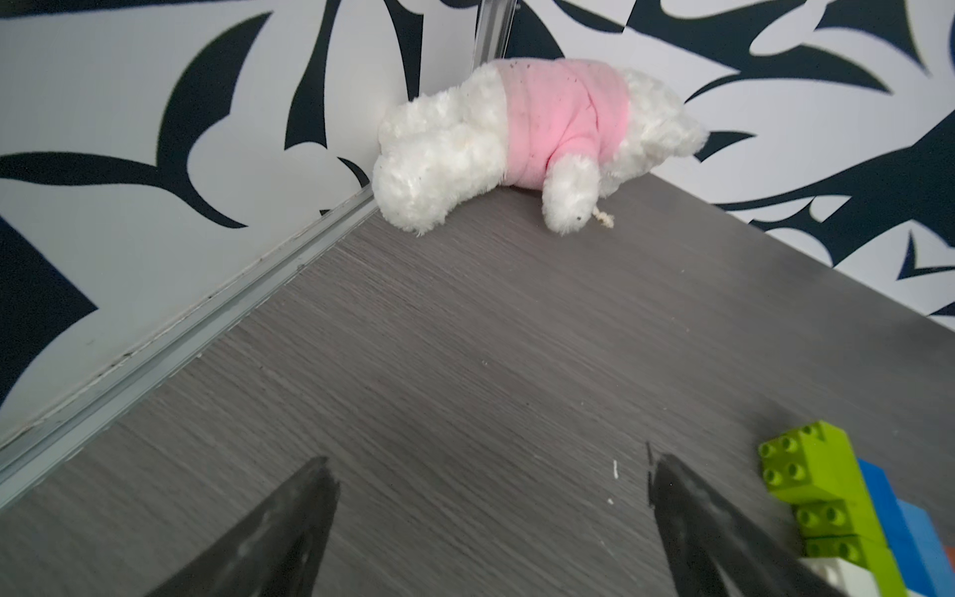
(1) What's the fingertip-to-target distance if the target is the square lime-green brick seen at [857, 550] in cm? Leave out the unit.
Solution: 23.8
